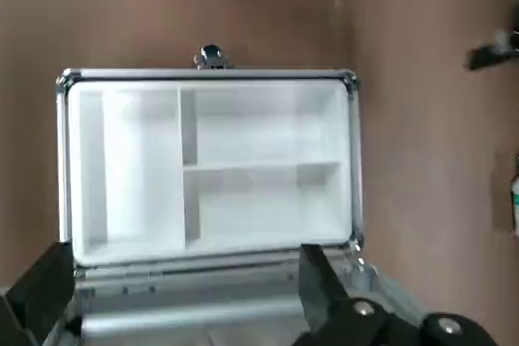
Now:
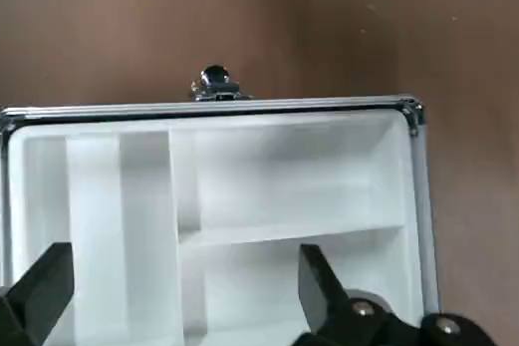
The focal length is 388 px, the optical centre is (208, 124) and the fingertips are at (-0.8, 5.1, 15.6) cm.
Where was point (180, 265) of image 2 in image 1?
[184, 187]
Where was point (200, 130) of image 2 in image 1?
[199, 89]
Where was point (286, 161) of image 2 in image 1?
[260, 113]
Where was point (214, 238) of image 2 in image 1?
[208, 168]
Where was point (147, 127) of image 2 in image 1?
[163, 86]
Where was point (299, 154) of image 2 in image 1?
[269, 108]
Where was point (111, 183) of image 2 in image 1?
[135, 127]
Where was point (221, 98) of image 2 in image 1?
[215, 67]
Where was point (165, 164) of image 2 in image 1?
[174, 112]
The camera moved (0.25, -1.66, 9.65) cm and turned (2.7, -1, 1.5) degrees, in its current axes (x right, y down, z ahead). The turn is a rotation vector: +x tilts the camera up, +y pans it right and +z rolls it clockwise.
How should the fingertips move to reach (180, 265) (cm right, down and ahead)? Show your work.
Same point in image 1: (184, 187)
Lens distortion: small
Corrected for the turn = (184, 187) rotated by (-2.7, 1, -1.5) degrees = (193, 206)
Disparity in y = 206 − 265 = -59 px
Pixels from centre = 206 − 124 = 82 px
Depth = (focal length × move down − pixels from centre × move ahead) / disparity = (388 × (-1.66) − 82 × 9.65) / (-59) = (-644.08 − 791.3) / (-59) = -1435.38 / (-59) = 24.3 cm
Right of the camera = (x − centre x) × depth / focal length = (180 − 208) × 24.3 / 388 = -1.8 cm
Down from the camera = (y − centre y) × depth / focal length = (265 − 124) × 24.3 / 388 = 8.8 cm
From the fingertips = (right, down, depth) − fingertips = (-1.8, 8.8, 24.3) − (-0.8, 5.1, 15.6) = (-1.0, 3.7, 8.7) cm
Between the fingers? no
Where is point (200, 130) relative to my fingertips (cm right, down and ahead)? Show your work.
Same point in image 1: (199, 89)
Lens distortion: small
Corrected for the turn = (199, 89) rotated by (-2.7, 1, -1.5) degrees = (205, 108)
Disparity in y = 108 − 130 = -22 px
Pixels from centre = 108 − 124 = -16 px
Depth = (focal length × move down − pixels from centre × move ahead) / disparity = (388 × (-1.66) − (-16) × 9.65) / (-22) = (-644.08 − (-154.4)) / (-22) = -489.68 / (-22) = 22.3 cm
Right of the camera = (x − centre x) × depth / focal length = (200 − 208) × 22.3 / 388 = -0.5 cm
Down from the camera = (y − centre y) × depth / focal length = (130 − 124) × 22.3 / 388 = 0.3 cm
From the fingertips = (right, down, depth) − fingertips = (-0.5, 0.3, 22.3) − (-0.8, 5.1, 15.6) = (0.3, -4.8, 6.7) cm
Between the fingers? no
